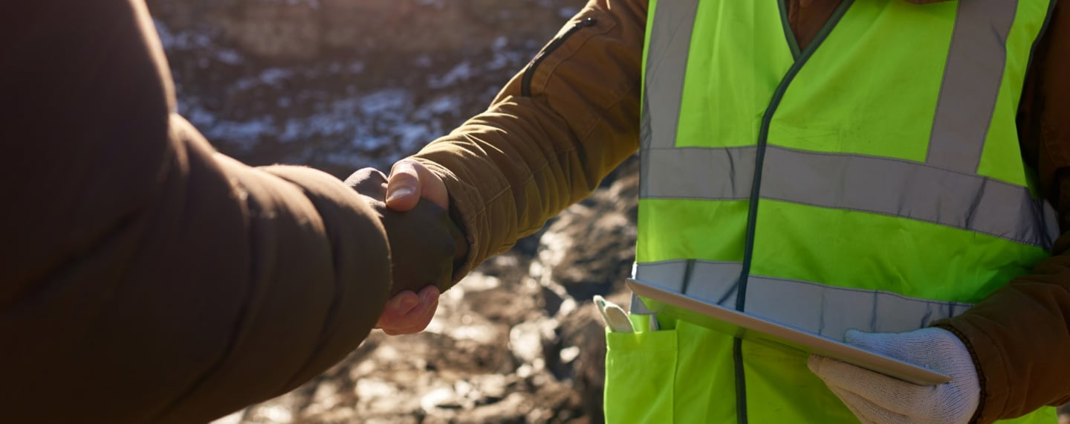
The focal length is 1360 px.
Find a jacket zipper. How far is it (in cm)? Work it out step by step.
Pixel: (547, 51)
Edges: (520, 94), (588, 17)
Size in the image = √((588 − 520)² + (94 − 17)²) = 103 px
Physical size ≈ 9.7 cm
Depth = focal length × physical size ÷ size in the image = 1360 × 9.7 ÷ 103 = 128.1 cm
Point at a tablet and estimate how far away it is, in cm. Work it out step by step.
Pixel: (775, 333)
Edges: (627, 282), (945, 381)
Size in the image = √((945 − 627)² + (381 − 282)²) = 333 px
Physical size ≈ 24.4 cm
Depth = focal length × physical size ÷ size in the image = 1360 × 24.4 ÷ 333 = 99.7 cm
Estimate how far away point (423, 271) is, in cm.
110.8
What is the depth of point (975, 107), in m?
1.088
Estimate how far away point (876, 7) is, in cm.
111.5
